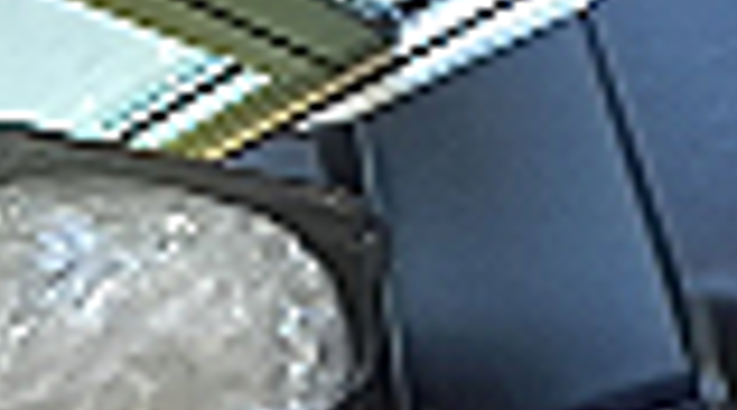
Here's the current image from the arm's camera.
Q1. The point at 312,321 or the point at 611,377, farther from camera?
[a] the point at 312,321
[b] the point at 611,377
A1. b

Q2. The point at 331,41 is less than 100 cm from camera, true?
[a] Yes
[b] No
A2. a

Q3. Taking the point at 256,284 as the reference, how far behind it is the point at 312,144 in depth?
[a] 218.4 cm
[b] 23.5 cm
[c] 103.9 cm
[d] 49.4 cm
A3. b

Q4. Give me the depth of the point at 256,200.
[a] 36.4 cm
[b] 144.5 cm
[c] 72.6 cm
[d] 18.3 cm
A4. a

Q5. Tell me how far into the scene the point at 349,330 sits, measured from the camera.
[a] 35.4 cm
[b] 18.4 cm
A5. a

Q6. distance the point at 256,284 and the point at 611,377
[a] 38.8 cm
[b] 20.3 cm
A6. b

Q7. Measure the straight-line distance from the point at 312,321 to the point at 331,41.
[a] 4.8 cm
[b] 50.7 cm
[c] 23.0 cm
[d] 10.5 cm
A7. b

Q8. Straight-line distance, the point at 256,200 to the point at 349,330?
[a] 6.7 cm
[b] 3.1 cm
A8. a

